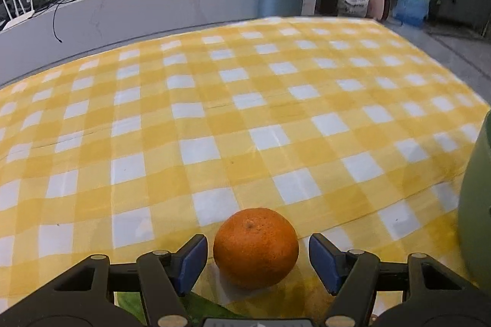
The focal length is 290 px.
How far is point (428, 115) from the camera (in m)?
0.282
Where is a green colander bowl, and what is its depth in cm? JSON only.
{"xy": [485, 223], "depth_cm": 12.6}
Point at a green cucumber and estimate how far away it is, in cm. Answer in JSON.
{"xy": [203, 305], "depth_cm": 12.1}
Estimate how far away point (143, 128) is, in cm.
24.2
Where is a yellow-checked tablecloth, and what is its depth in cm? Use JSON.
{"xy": [218, 131], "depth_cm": 24.2}
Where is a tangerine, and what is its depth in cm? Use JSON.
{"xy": [256, 248], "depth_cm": 13.9}
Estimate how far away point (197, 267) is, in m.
0.119
